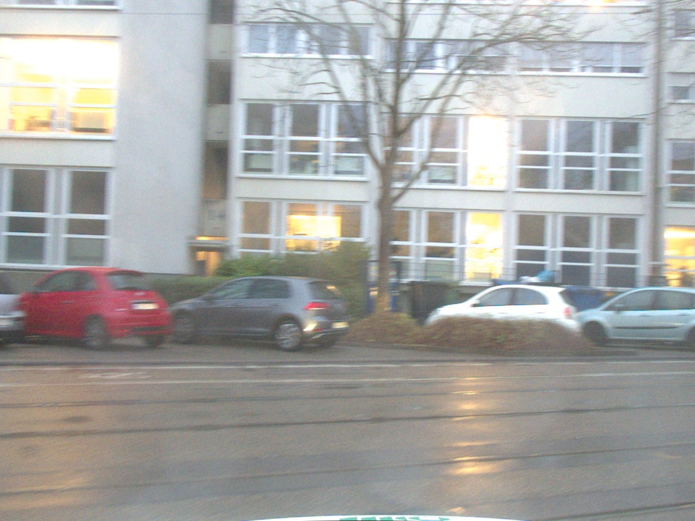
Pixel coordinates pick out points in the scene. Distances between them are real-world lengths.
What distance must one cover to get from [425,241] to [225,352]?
53.8 feet

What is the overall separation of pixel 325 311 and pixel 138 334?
12.3ft

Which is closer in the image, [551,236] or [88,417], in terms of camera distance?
[88,417]

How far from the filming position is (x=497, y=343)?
1501 cm

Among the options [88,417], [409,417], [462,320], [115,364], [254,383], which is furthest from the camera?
[462,320]

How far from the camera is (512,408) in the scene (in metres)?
8.25

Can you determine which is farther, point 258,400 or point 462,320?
point 462,320

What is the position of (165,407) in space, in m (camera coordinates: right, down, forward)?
(-1.91, 1.47, 7.38)

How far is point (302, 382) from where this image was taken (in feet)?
31.3

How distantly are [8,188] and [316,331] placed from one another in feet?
40.7

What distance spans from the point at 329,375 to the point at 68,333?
227 inches

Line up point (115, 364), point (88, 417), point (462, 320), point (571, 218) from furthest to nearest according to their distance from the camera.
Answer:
point (571, 218), point (462, 320), point (115, 364), point (88, 417)

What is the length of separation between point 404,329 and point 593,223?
1503 cm

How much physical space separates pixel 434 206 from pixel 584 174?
6.12 metres

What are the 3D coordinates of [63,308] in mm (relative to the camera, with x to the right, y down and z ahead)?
(-5392, 859, 13405)

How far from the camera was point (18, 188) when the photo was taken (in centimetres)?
2517

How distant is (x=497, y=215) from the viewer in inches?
1198

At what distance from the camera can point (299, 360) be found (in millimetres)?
12535

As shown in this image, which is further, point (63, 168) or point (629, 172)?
point (629, 172)

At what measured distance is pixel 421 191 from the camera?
2865 cm

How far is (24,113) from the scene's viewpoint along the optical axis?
972 inches

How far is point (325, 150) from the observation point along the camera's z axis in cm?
2742

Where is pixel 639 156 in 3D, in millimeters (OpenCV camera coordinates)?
(11803, -4008, 28193)
